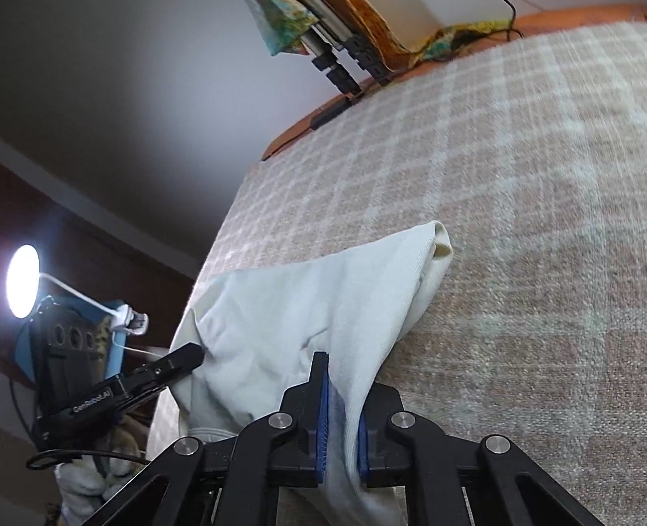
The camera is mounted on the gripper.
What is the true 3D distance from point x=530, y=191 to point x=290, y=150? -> Roughly 14.5 in
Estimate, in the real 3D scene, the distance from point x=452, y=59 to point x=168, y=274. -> Roughly 56.1 in
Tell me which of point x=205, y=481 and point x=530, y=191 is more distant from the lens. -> Point x=530, y=191
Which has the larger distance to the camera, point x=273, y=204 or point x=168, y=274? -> Point x=168, y=274
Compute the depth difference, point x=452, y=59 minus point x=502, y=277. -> Roughly 4.4 in
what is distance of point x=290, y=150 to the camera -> Roughly 17.2 in
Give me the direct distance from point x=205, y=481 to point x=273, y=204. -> Roughly 13.4 in
